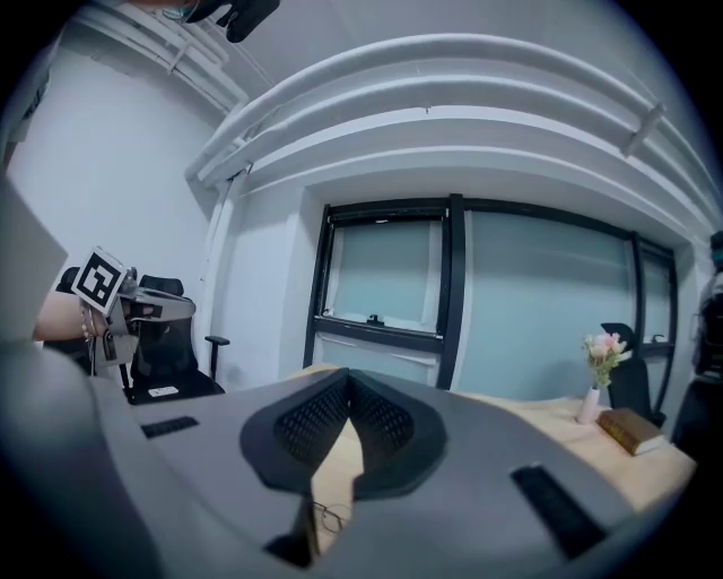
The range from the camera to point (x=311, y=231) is 1126 millimetres.
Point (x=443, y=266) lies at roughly 928 millimetres from the camera.
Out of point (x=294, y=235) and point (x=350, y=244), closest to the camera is point (x=294, y=235).
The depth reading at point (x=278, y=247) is 1035 millimetres.
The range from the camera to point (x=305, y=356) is 1140 millimetres.
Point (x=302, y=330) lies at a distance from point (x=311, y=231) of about 686 millimetres.
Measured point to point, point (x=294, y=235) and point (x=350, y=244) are 415 millimetres apart.
